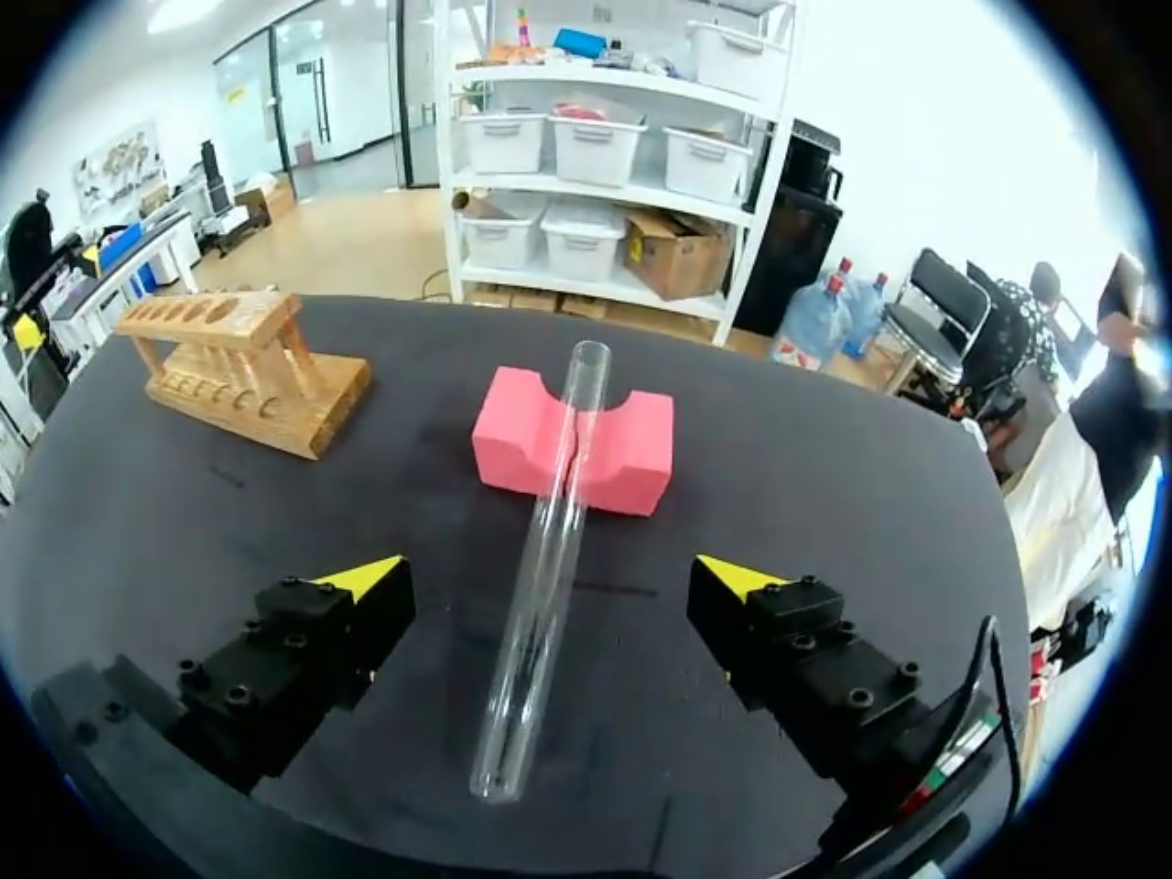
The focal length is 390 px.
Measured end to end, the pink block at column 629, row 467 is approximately 5.4cm.
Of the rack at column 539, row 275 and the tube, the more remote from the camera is the rack.
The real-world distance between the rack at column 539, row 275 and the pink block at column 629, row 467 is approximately 144.6cm.
